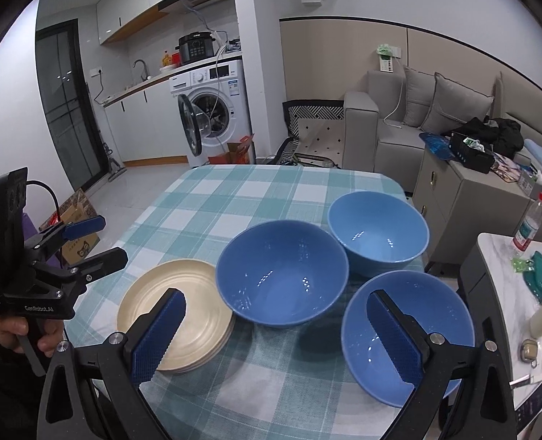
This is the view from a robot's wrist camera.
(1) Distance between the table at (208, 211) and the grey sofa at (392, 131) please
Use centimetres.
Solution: 122.1 cm.
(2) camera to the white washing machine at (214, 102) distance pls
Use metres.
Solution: 1.401 m.
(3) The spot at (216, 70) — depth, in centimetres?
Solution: 122.9 cm.
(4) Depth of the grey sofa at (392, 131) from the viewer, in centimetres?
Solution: 115.7 cm.
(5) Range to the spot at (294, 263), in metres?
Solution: 0.342 m.
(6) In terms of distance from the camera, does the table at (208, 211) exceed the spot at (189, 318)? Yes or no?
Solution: Yes.
